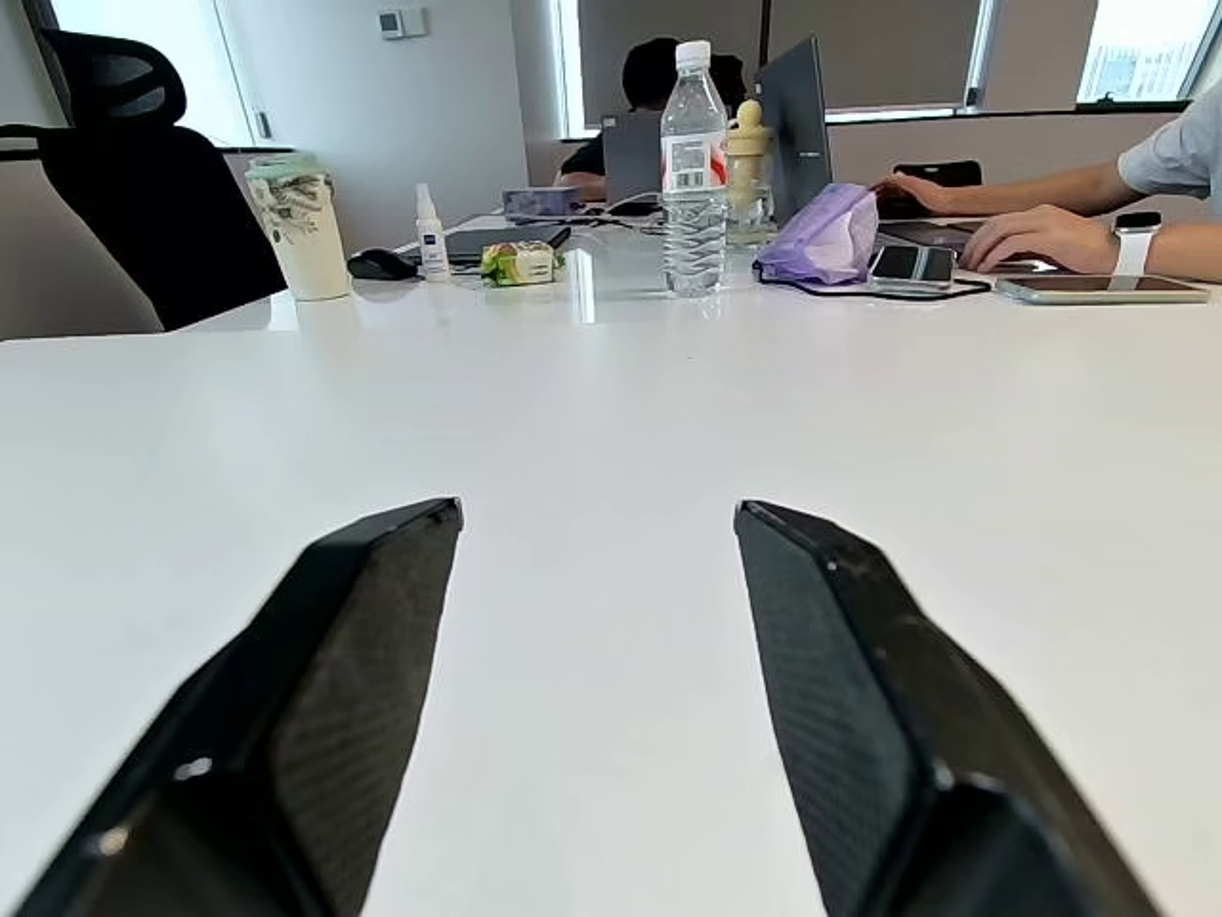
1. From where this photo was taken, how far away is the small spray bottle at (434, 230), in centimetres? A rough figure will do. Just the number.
74
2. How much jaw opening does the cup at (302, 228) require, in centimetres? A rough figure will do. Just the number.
7
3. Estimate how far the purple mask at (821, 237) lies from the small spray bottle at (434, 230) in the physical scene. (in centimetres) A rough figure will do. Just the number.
47
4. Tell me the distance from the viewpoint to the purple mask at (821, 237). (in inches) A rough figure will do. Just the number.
25
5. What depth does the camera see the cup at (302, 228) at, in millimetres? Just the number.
648
